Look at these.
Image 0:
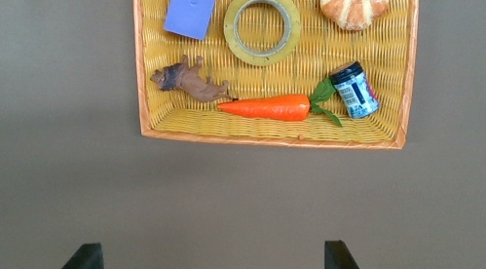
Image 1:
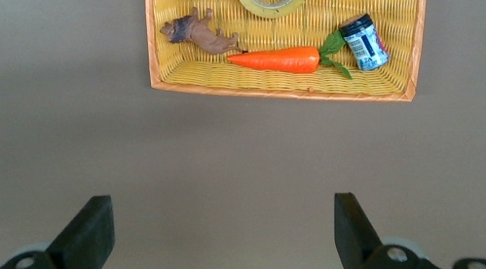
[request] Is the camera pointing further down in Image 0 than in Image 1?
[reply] no
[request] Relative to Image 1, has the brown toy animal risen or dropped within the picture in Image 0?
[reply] dropped
